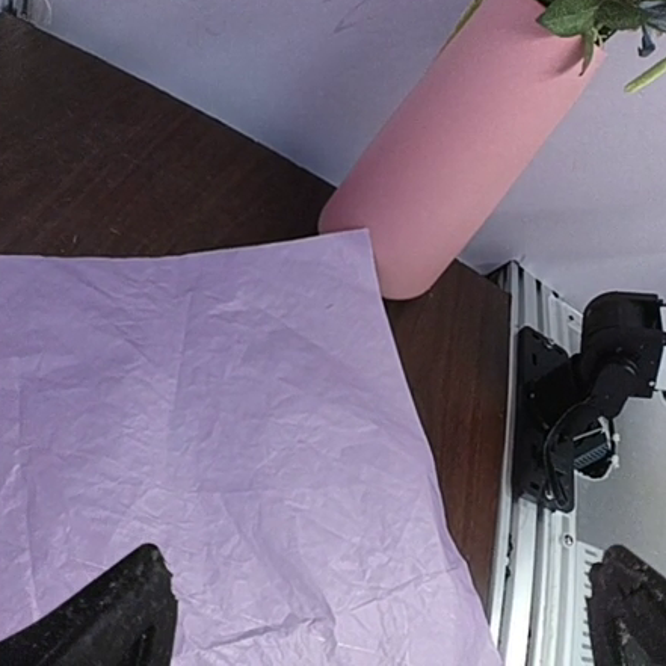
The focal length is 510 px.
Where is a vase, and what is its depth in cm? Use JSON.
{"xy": [470, 129], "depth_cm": 32.3}
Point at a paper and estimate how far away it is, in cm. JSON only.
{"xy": [207, 405], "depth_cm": 30.8}
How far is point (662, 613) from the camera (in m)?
0.064
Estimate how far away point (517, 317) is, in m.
0.546
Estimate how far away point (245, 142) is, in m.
0.485
